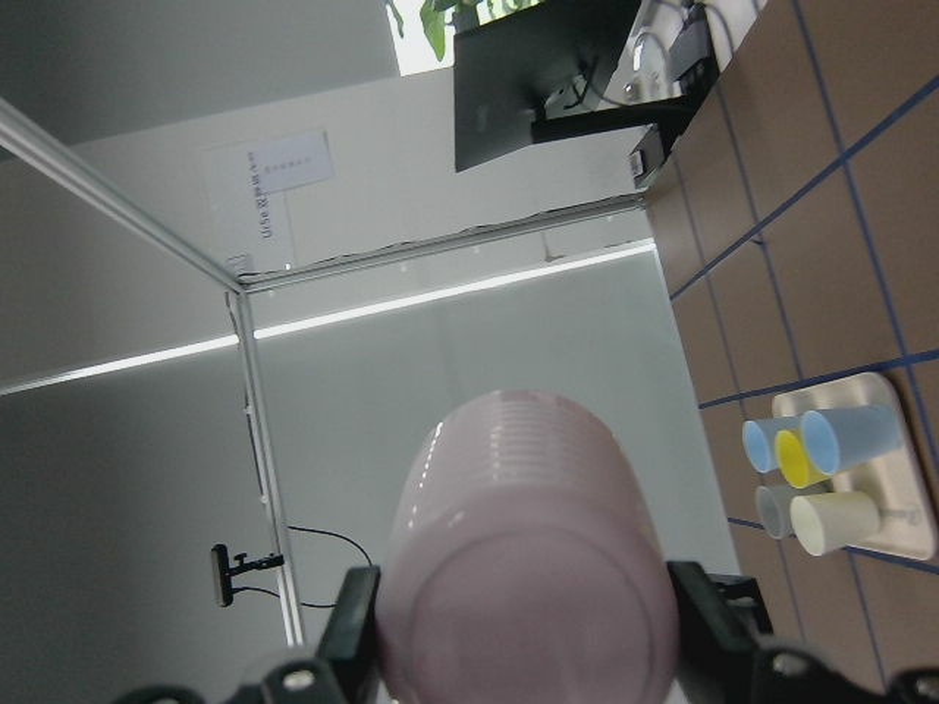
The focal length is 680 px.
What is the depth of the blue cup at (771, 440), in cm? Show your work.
Real size ≈ 7.3 cm
Edges: (771, 418), (771, 470)
Size in the image = 470 − 418 = 52 px
Depth = focal length × real size ÷ size in the image = 680 × 7.3 ÷ 52 = 95.5 cm
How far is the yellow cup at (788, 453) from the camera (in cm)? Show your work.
Real size ≈ 7.5 cm
Edges: (776, 436), (812, 484)
Size in the image = √((812 − 776)² + (484 − 436)²) = 60 px
Depth = focal length × real size ÷ size in the image = 680 × 7.5 ÷ 60 = 85.0 cm
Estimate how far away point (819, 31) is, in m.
0.763
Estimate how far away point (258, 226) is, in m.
2.725
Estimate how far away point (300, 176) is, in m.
2.753
